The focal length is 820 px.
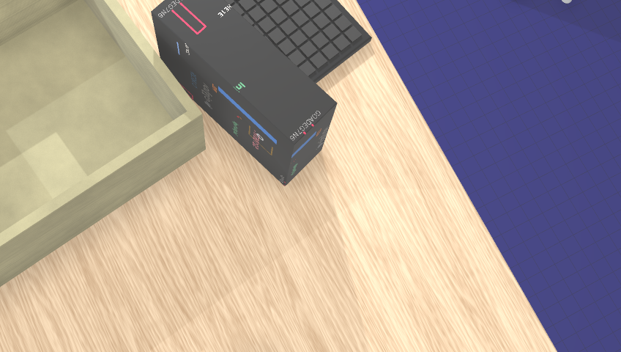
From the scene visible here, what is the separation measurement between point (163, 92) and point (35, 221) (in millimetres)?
203

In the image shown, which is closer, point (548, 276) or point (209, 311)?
point (209, 311)

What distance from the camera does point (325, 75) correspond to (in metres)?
1.01

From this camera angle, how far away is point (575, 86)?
1998mm

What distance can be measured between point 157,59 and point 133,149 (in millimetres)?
104

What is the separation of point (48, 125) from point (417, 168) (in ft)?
1.45

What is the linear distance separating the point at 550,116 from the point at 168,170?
1271mm

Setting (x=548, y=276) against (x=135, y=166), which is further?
(x=548, y=276)

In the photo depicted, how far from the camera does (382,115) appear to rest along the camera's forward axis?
3.304ft

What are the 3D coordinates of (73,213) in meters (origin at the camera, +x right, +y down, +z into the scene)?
(-0.250, 0.040, 0.861)

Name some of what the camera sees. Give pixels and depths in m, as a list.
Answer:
- box [244, 83]: 0.833 m

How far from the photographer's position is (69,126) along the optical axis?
3.161ft

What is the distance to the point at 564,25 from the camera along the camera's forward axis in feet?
6.70

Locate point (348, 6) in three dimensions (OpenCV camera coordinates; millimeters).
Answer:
(49, -217, 1045)

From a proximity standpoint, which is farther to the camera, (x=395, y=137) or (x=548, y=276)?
(x=548, y=276)

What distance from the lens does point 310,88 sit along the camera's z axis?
839mm

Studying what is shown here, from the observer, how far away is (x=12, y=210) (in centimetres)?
92.9

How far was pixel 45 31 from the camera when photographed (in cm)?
99.4
